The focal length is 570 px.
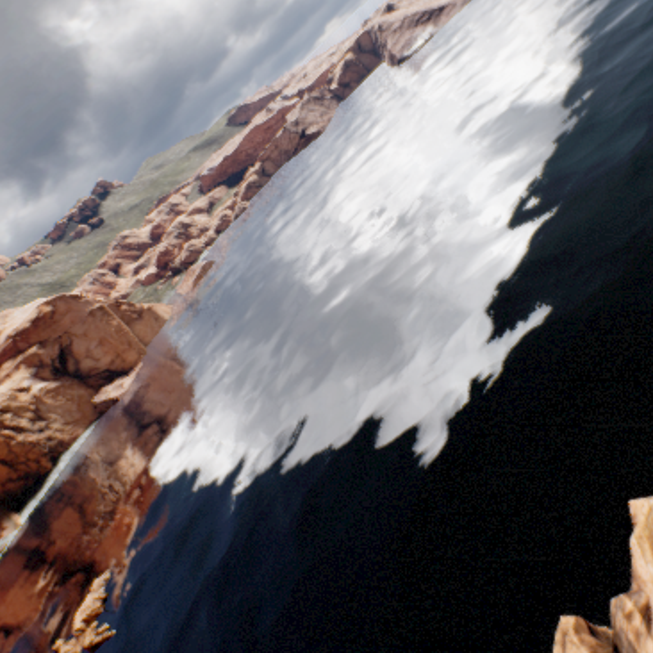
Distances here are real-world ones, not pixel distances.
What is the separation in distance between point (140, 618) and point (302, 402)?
2030cm

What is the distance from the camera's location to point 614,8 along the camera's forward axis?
6121 cm

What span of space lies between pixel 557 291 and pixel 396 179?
43.0 meters

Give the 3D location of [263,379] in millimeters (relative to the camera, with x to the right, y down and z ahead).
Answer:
(-6663, 5223, 62041)

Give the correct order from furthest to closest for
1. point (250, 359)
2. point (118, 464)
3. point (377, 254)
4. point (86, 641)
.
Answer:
point (118, 464)
point (250, 359)
point (377, 254)
point (86, 641)

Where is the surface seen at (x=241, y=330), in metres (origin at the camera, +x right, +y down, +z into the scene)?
(-11.44, 0.19, 78.64)

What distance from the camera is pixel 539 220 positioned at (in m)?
43.6

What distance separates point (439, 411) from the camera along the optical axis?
123 feet

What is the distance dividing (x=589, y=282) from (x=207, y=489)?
37.3 metres

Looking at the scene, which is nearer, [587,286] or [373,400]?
[587,286]

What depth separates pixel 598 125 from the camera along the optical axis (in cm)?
4649

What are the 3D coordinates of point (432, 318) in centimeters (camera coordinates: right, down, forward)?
(849, -84, 4550)

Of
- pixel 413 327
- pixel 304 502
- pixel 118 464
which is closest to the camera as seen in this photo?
pixel 304 502

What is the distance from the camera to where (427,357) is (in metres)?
42.5

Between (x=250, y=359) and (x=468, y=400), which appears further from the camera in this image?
(x=250, y=359)

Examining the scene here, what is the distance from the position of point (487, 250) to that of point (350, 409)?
55.8ft

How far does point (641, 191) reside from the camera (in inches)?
1451

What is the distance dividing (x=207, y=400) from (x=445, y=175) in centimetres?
3829

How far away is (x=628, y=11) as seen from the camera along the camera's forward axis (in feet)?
189

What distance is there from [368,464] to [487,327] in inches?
486

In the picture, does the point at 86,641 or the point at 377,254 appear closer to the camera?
the point at 86,641

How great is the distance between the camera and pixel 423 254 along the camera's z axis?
178 ft

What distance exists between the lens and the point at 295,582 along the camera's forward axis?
37.1 metres
